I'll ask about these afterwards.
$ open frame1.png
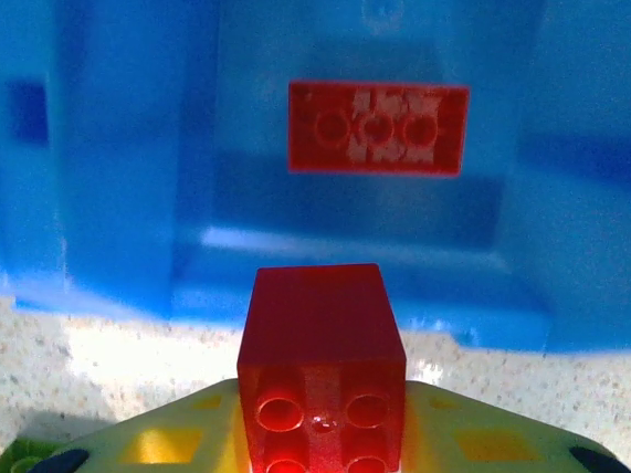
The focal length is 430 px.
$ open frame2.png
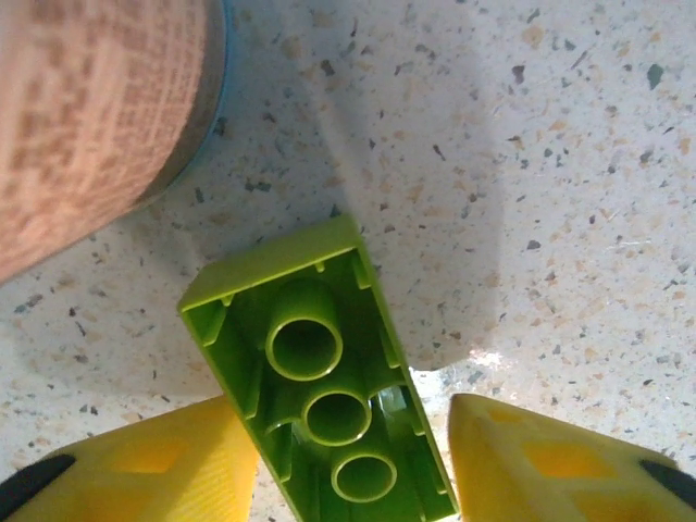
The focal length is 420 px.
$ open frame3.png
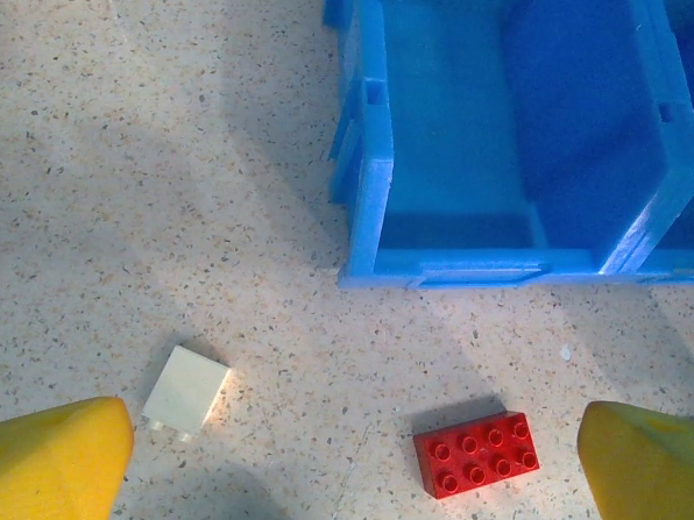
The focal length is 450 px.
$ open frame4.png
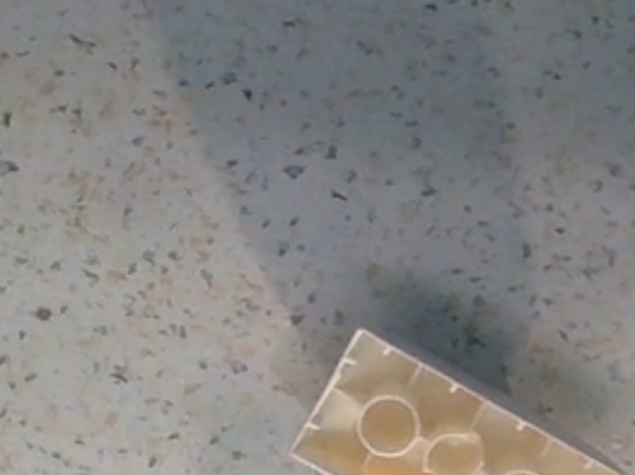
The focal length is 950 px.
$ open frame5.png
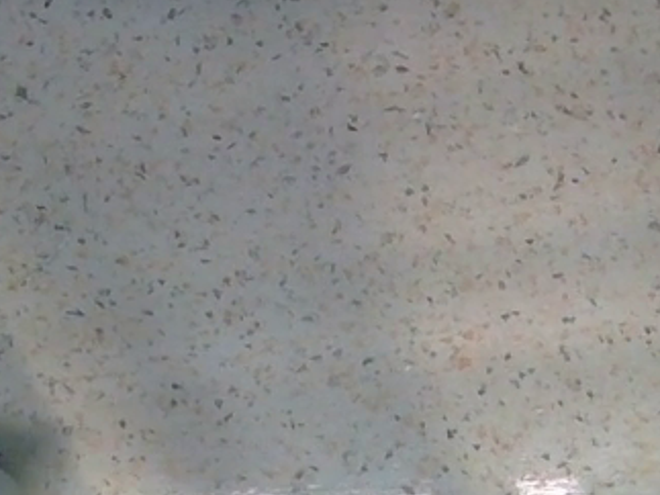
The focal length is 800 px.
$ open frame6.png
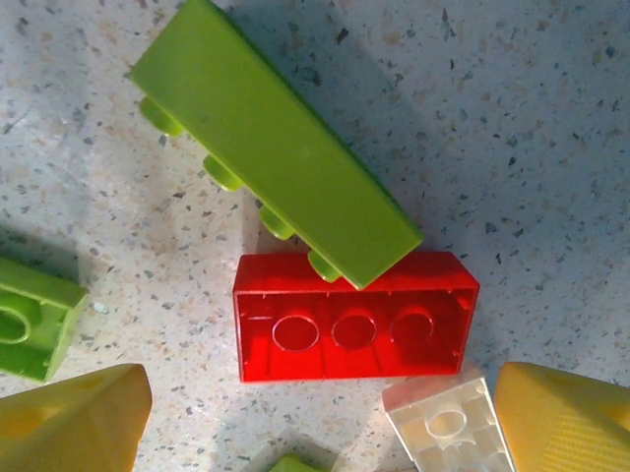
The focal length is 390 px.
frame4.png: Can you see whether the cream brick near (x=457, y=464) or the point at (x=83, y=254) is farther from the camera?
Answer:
That would be the point at (x=83, y=254).
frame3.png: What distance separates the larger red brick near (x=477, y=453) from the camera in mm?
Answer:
Somewhere near 250 mm.
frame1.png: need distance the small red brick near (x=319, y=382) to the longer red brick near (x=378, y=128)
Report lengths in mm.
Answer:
It's about 105 mm.
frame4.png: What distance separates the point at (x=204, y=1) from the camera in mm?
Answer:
Estimated at 225 mm.
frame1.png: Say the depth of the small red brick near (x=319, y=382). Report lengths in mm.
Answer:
The camera is 79 mm from the small red brick near (x=319, y=382).
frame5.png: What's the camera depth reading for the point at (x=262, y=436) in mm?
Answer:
Looks like 252 mm.
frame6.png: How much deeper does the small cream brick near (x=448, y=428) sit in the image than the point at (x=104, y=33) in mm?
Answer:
Around 36 mm, I think.
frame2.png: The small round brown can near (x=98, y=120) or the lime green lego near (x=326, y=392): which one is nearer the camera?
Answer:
The small round brown can, I think.
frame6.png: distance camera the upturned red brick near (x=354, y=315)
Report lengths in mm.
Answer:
The upturned red brick near (x=354, y=315) sits about 104 mm away.
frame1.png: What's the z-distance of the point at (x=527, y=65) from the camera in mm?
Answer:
I'd say 172 mm.
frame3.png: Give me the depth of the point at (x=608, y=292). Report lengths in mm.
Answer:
312 mm or so.
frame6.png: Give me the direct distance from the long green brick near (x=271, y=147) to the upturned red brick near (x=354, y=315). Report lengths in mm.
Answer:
The distance is about 52 mm.
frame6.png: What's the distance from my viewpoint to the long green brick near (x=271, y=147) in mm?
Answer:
That's 73 mm.
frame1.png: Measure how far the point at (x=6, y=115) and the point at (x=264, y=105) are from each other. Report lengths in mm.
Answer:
About 114 mm, straight-line.
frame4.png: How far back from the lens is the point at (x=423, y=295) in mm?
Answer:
Estimated at 220 mm.
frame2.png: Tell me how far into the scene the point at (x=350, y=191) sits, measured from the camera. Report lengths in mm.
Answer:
86 mm.
